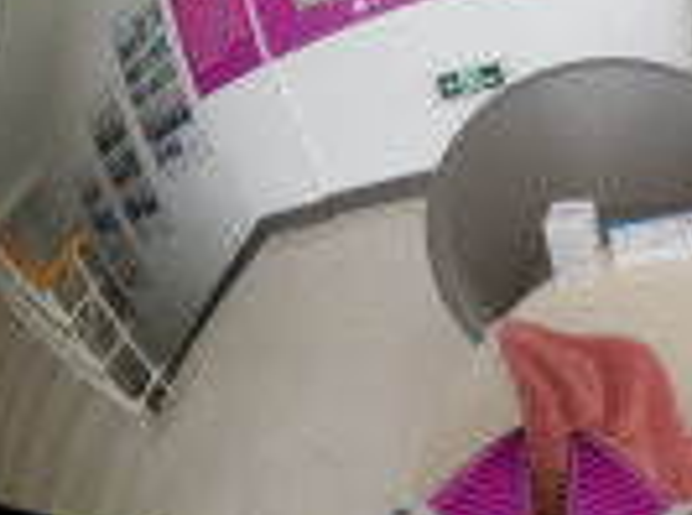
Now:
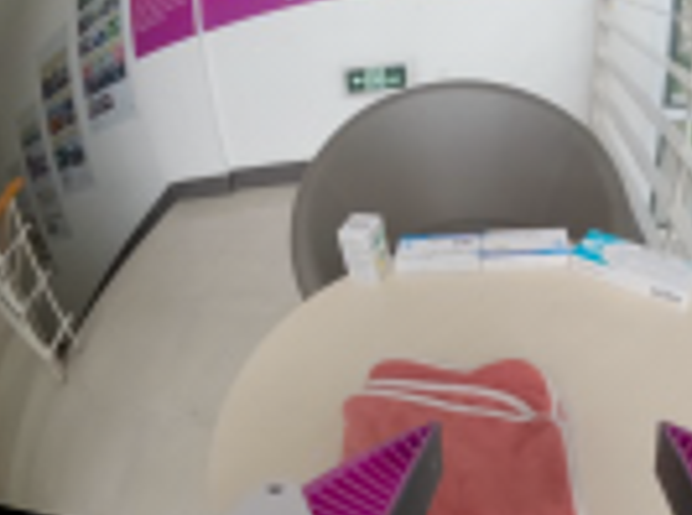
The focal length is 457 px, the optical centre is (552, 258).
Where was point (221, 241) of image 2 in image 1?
[328, 268]
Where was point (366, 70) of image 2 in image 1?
[459, 73]
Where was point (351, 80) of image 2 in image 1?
[444, 86]
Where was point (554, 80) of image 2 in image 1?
[656, 58]
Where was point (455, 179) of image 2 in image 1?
[601, 165]
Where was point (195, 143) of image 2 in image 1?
[283, 173]
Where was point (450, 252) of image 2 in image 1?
[677, 234]
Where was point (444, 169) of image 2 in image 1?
[588, 155]
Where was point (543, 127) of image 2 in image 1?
[687, 98]
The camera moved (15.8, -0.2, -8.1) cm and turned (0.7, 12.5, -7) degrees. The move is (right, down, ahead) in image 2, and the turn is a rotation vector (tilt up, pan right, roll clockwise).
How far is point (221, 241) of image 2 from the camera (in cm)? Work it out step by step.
In image 1: (328, 268)
Lens distortion: too large to triangulate
Estimated depth ≈ 194.3 cm
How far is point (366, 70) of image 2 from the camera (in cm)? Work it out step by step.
In image 1: (459, 73)
Lens distortion: too large to triangulate
Estimated depth ≈ 207.0 cm
